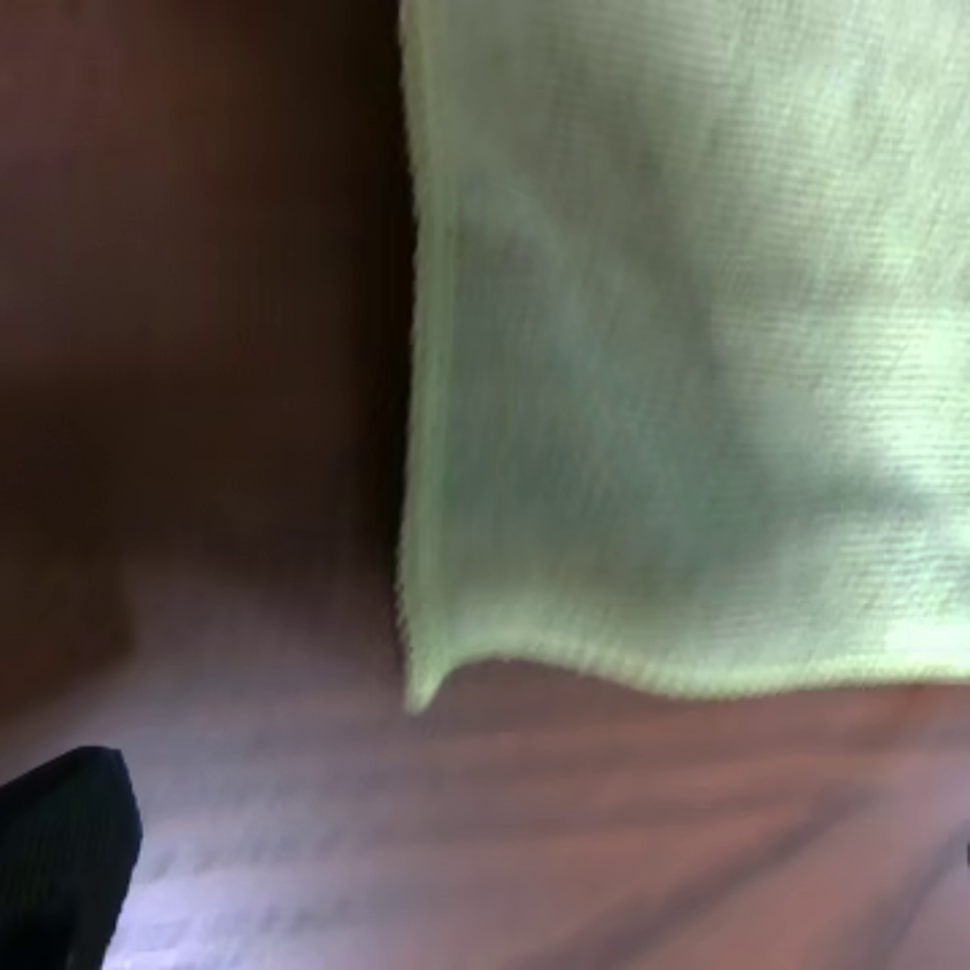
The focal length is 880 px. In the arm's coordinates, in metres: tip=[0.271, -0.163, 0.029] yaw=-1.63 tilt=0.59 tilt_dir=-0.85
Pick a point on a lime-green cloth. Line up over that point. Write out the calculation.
Lime-green cloth: pixel (906, 375)
Spot straight below the gripper: (425, 698)
Offset right in the image ≈ 0.087 m
Offset up in the image ≈ 0.051 m
Image right, in the arm's axes = (cos(yaw), sin(yaw)) = (cos(-1.63), sin(-1.63)) = (-0.059, -0.998)
Image up, in the arm's axes = (-sin(yaw), cos(yaw)) = (0.998, -0.059)
Move = offset right × image right + offset up × image up = 0.087 × (-0.059, -0.998) + 0.051 × (0.998, -0.059) = (0.046, -0.090) m
Goal = tip + move = (0.271, -0.163) + (0.046, -0.090) = (0.317, -0.253) m
Distance to move = √(0.046² + (-0.090)²) = 0.101 m
Lined up already (within 0.02 m)? 0.101 ≥ 0.02, so no
